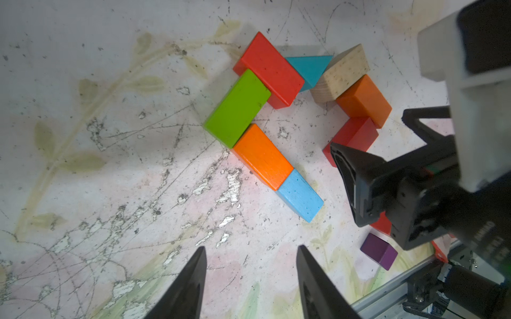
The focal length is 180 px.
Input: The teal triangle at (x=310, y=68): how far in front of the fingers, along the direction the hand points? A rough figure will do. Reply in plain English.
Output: 5 inches along the approach axis.
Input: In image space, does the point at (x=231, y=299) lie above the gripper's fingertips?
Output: No.
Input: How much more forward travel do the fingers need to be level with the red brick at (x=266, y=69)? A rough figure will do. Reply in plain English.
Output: Approx. 4 inches.
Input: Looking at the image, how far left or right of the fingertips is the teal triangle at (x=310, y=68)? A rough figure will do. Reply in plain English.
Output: My estimate is 2 inches to the right.
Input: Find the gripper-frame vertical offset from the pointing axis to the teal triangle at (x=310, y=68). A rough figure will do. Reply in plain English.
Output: The gripper should go 3 inches up.
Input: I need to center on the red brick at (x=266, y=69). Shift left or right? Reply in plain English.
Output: Right, I think.
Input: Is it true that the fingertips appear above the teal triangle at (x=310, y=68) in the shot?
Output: No.
